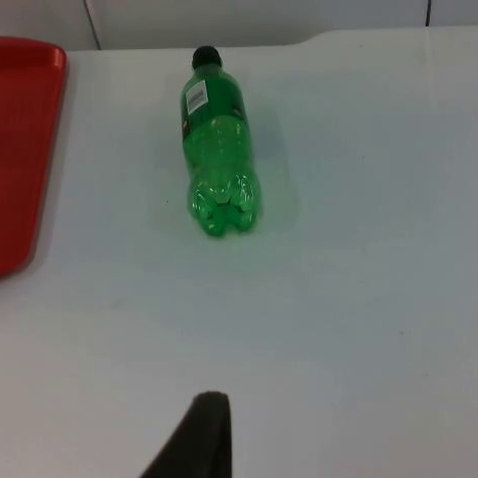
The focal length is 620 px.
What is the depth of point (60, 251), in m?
0.545
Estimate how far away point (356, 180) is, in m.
0.569
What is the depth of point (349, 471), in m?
0.395
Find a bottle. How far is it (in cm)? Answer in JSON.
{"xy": [225, 192], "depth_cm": 50.7}
